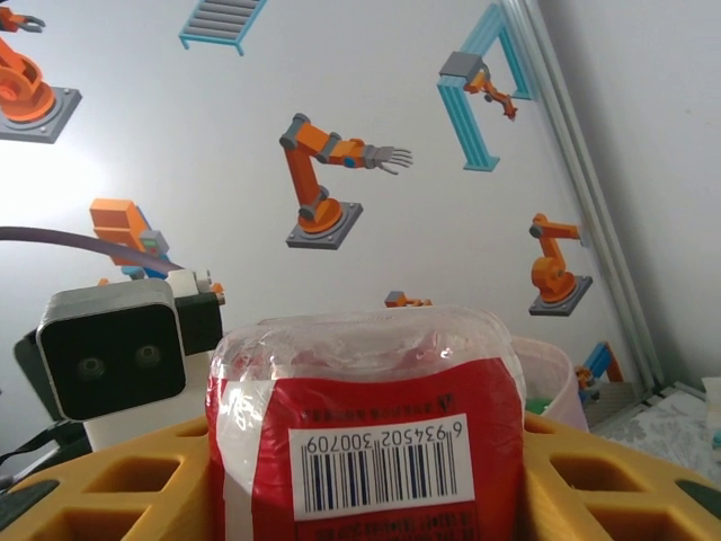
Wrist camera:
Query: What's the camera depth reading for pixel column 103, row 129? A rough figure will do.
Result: 591 millimetres.
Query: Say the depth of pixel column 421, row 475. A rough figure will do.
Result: 61 millimetres.
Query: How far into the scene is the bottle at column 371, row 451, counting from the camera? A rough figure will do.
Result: 61 millimetres.
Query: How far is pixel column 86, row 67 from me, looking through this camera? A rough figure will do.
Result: 576 millimetres.
